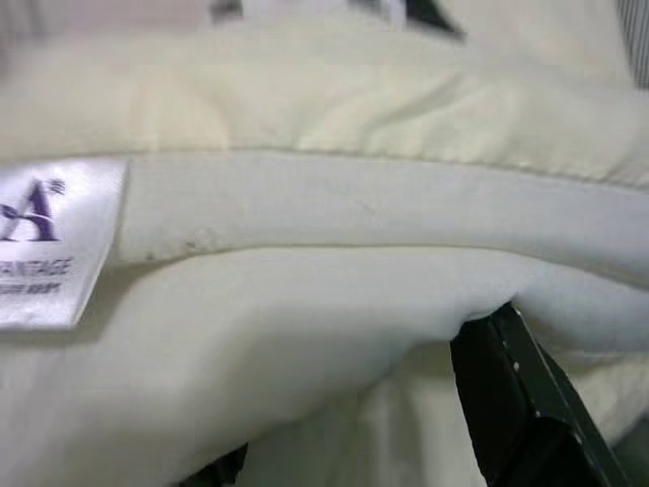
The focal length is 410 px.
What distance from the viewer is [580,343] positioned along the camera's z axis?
0.097 meters

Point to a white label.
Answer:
(52, 244)

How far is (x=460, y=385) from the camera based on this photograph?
0.082 metres

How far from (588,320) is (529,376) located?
34 mm

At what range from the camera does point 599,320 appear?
9.5 centimetres

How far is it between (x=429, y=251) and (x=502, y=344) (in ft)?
0.079

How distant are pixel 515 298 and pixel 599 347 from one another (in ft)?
0.111

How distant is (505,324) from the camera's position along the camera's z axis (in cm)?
7.9

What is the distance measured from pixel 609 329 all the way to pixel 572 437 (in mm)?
44

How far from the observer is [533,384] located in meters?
0.070

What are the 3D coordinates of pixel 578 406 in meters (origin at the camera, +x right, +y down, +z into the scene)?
(0.042, 0.028, 0.069)

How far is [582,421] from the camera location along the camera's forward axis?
0.217ft

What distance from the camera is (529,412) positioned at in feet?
0.223

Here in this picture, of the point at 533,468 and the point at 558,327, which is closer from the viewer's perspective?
the point at 533,468

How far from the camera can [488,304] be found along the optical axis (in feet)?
0.265

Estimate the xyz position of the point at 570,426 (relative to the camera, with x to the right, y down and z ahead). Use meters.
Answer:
(0.038, 0.029, 0.065)
